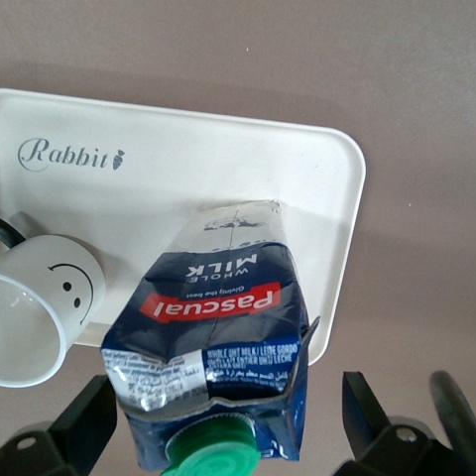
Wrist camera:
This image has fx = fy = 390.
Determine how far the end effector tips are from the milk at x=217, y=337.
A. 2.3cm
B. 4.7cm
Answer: B
